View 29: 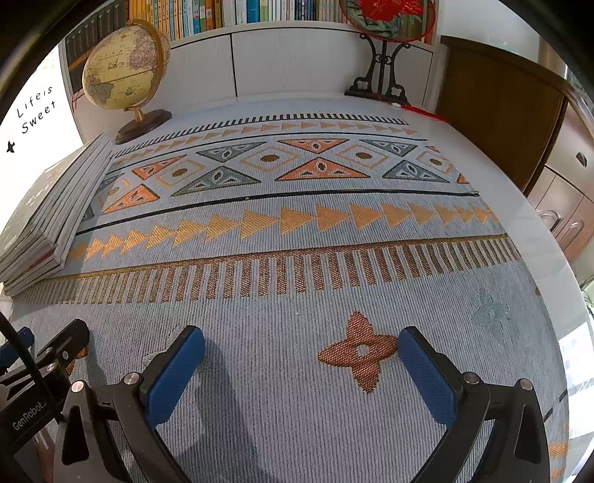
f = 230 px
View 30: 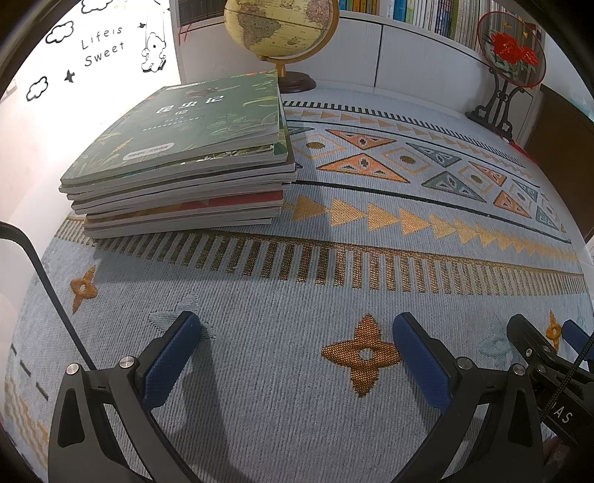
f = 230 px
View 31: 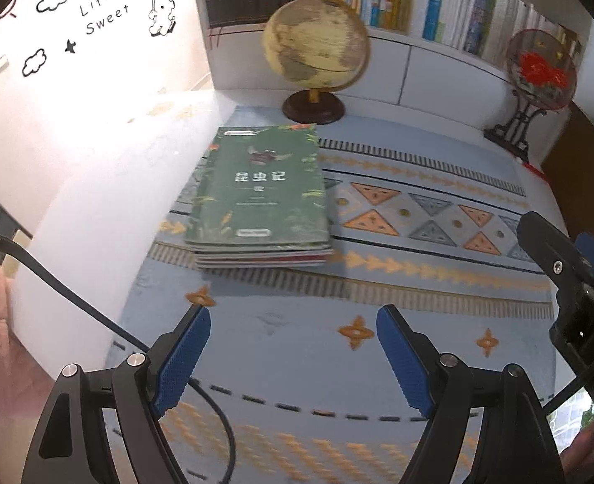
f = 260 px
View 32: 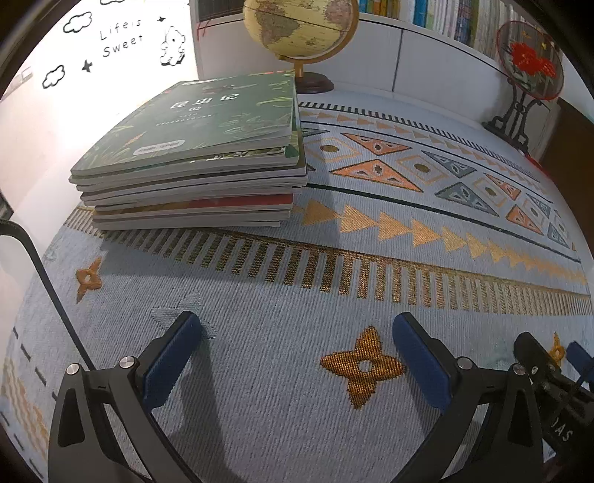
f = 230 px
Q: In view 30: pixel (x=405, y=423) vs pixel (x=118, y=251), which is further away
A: As for pixel (x=405, y=423) and pixel (x=118, y=251), the farther away is pixel (x=118, y=251).
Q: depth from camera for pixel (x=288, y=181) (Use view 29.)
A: Along the camera's viewing axis, pixel (x=288, y=181) is 18.9 centimetres out.
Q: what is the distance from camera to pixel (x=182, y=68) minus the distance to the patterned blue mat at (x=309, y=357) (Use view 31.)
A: Pixel (x=182, y=68) sits deeper in the scene than the patterned blue mat at (x=309, y=357), by 134.6 centimetres.
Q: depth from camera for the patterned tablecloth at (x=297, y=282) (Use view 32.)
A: The patterned tablecloth at (x=297, y=282) lies at roughly 12.6 centimetres from the camera.
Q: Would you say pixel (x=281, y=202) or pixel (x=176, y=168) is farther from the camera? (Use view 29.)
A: Comparing pixel (x=281, y=202) with pixel (x=176, y=168), the object at greater depth is pixel (x=176, y=168).
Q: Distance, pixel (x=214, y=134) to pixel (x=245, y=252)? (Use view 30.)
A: From pixel (x=214, y=134) to pixel (x=245, y=252) it is 7.2 centimetres.
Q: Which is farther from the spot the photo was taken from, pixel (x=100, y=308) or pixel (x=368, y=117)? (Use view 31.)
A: For pixel (x=100, y=308) versus pixel (x=368, y=117), the deeper object is pixel (x=368, y=117).
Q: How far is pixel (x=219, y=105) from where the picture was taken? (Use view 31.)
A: In camera coordinates, pixel (x=219, y=105) has a depth of 54.3 centimetres.
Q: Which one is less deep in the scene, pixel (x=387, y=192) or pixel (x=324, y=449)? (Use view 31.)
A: Between pixel (x=387, y=192) and pixel (x=324, y=449), the one more in the foreground is pixel (x=324, y=449).
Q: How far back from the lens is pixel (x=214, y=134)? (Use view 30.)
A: Measured from the camera, pixel (x=214, y=134) is 11.1 centimetres away.
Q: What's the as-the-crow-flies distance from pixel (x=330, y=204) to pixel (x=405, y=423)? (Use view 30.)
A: In the real scene, pixel (x=330, y=204) and pixel (x=405, y=423) are separated by 14.9 centimetres, point to point.
